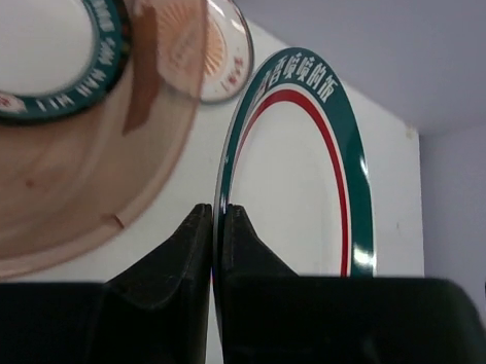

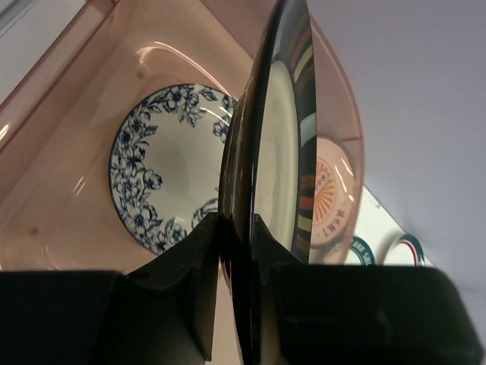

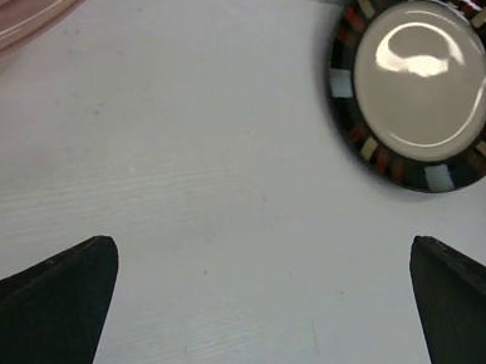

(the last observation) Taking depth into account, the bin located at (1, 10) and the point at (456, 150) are 451mm apart.
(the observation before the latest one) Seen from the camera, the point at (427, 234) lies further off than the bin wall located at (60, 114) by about 376mm.
